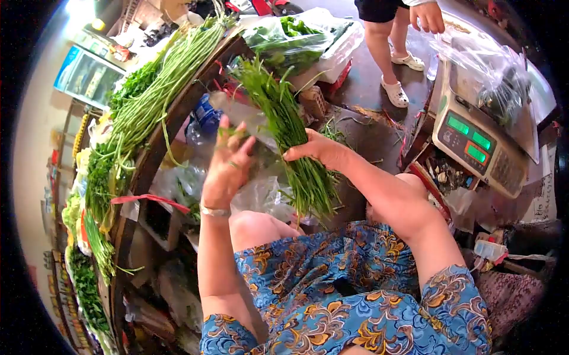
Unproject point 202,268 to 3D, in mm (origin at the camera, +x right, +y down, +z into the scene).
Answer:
(-169, 173, 287)

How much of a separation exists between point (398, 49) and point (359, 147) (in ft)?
2.551

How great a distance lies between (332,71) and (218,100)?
25.01 inches

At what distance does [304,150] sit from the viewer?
31.5 cm

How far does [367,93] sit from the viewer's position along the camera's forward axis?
0.984 meters

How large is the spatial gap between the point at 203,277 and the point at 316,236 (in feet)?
1.384

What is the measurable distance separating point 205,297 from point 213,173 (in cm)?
24.2

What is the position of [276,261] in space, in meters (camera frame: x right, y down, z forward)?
(-0.040, 0.218, 0.437)

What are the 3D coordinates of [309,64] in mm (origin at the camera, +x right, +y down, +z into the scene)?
(81, -508, 697)

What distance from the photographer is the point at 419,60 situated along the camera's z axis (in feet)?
2.593

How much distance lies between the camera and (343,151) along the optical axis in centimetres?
31.4

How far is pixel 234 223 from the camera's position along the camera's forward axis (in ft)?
1.478

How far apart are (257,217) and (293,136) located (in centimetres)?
25.9

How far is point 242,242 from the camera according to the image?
42.7cm

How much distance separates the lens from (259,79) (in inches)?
9.21

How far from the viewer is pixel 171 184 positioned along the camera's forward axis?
33.68 inches

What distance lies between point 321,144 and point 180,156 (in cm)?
106.5

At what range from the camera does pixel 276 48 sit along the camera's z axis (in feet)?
1.918
